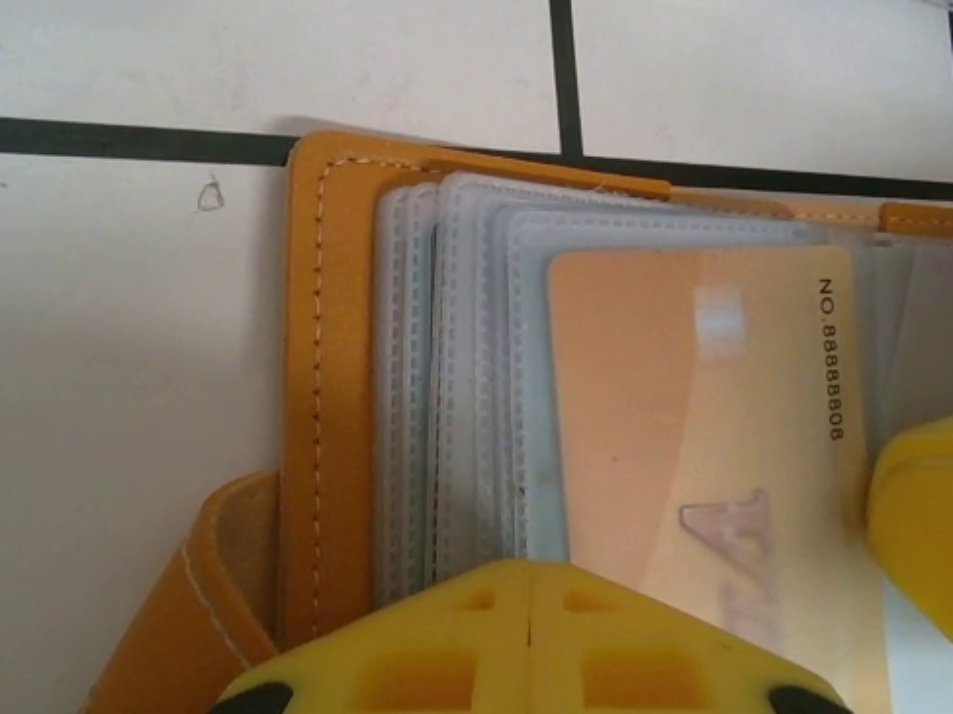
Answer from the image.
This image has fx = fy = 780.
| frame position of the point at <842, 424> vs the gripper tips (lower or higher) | Higher. |
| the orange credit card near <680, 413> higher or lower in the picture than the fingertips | Higher. |
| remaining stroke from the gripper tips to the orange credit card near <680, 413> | 1.8 centimetres. |
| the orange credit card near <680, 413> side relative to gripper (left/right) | Right. |
